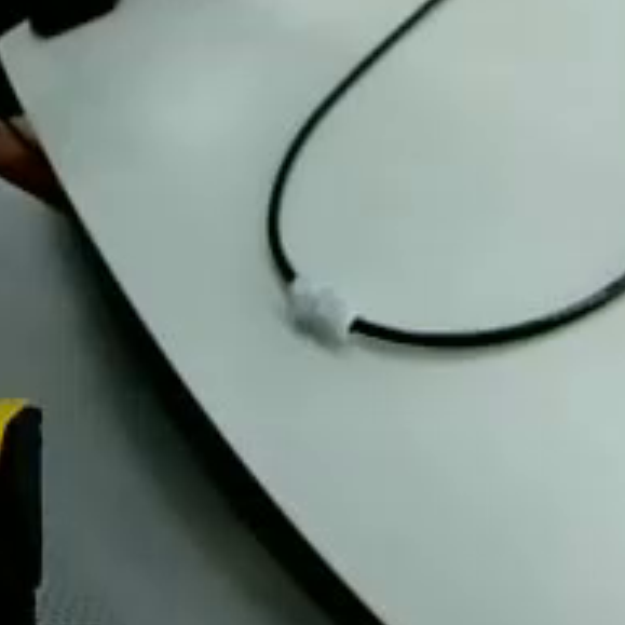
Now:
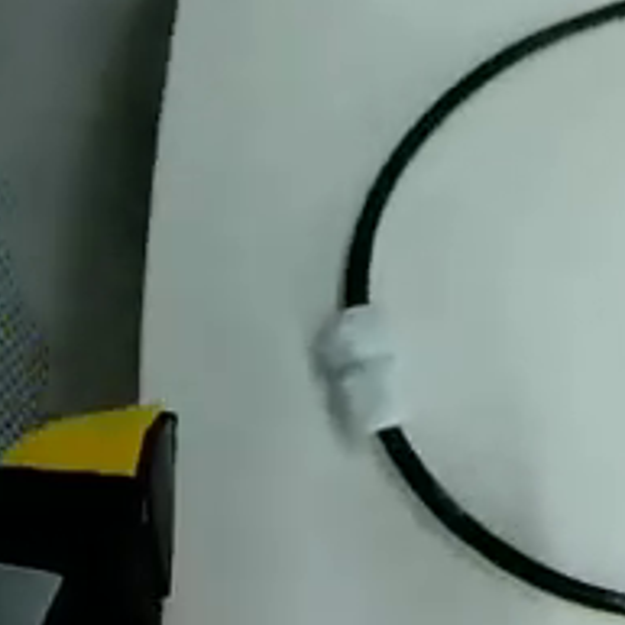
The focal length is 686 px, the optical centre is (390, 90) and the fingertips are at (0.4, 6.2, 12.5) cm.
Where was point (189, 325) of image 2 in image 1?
[206, 355]
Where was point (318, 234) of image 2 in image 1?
[248, 264]
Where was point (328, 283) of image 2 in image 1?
[271, 281]
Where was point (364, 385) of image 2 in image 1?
[326, 309]
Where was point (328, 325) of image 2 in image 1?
[287, 301]
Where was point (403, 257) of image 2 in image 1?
[304, 251]
